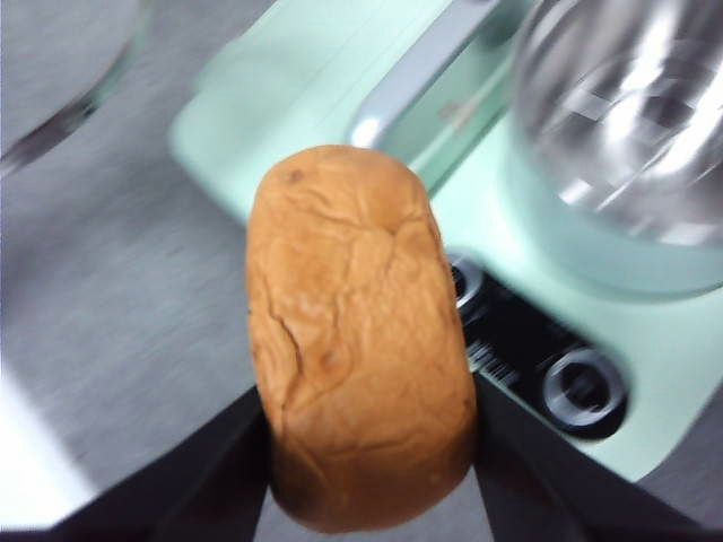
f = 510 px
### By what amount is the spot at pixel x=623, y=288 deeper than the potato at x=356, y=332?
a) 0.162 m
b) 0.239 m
a)

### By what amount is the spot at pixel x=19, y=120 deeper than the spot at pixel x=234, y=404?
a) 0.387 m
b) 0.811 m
a)

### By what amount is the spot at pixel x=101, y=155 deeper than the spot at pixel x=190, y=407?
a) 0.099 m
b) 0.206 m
a)

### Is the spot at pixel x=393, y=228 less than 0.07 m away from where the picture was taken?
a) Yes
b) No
b)

